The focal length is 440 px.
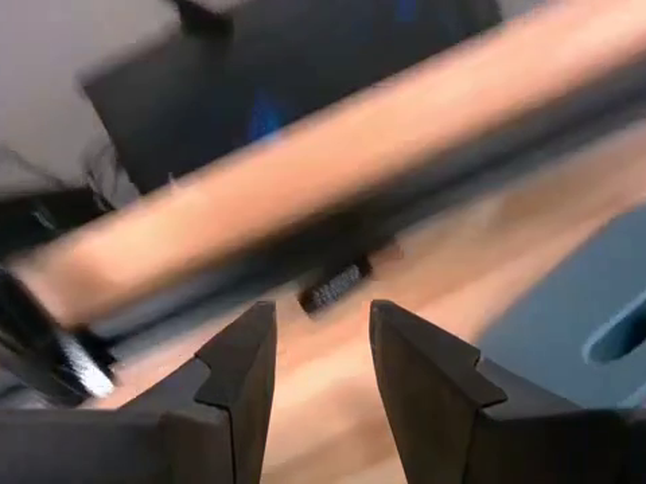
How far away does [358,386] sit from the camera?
0.18 m

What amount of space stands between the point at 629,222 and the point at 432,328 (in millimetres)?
133

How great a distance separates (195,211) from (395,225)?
71mm

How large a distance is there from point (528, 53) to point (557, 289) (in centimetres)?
8.9

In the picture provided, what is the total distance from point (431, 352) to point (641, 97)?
0.443ft

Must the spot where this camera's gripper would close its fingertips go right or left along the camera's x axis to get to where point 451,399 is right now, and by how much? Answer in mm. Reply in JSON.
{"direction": "right", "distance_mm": 18}

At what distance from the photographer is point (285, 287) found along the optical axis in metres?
0.17

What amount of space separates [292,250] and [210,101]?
471 millimetres

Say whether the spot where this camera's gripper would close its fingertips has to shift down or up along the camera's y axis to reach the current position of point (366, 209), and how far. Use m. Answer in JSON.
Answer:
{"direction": "up", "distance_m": 0.032}

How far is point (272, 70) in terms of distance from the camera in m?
0.57

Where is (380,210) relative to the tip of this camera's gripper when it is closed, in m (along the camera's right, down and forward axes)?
(0.018, -0.031, 0.047)

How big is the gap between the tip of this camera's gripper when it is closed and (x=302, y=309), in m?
0.06

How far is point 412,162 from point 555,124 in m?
0.05

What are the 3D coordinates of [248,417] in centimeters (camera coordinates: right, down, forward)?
(-1.2, 2.8, 6.7)

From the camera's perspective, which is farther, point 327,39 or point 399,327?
point 327,39

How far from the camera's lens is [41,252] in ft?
0.49

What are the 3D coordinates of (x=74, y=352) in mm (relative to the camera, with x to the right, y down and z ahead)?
(-84, 38, 140)

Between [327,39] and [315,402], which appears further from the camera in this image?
[327,39]

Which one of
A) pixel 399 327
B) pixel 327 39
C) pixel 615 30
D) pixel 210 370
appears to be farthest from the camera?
pixel 327 39

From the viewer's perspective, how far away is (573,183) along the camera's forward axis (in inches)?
6.86

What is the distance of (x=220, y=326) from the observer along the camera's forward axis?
0.542 feet

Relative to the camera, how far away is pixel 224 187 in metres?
0.15

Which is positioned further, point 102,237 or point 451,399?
point 102,237

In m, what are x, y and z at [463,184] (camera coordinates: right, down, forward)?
(0.049, -0.020, 0.156)

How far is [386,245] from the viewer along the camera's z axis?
0.17 m

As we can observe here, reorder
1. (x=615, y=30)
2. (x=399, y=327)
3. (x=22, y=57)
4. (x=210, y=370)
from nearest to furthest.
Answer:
(x=210, y=370) < (x=399, y=327) < (x=615, y=30) < (x=22, y=57)

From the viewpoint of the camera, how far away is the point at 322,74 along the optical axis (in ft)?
1.88
